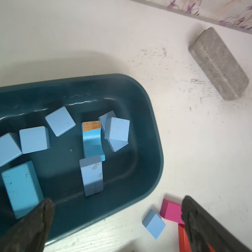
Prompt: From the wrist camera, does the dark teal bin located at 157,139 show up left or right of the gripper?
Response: right

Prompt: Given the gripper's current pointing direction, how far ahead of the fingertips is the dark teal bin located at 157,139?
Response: about 0.113 meters

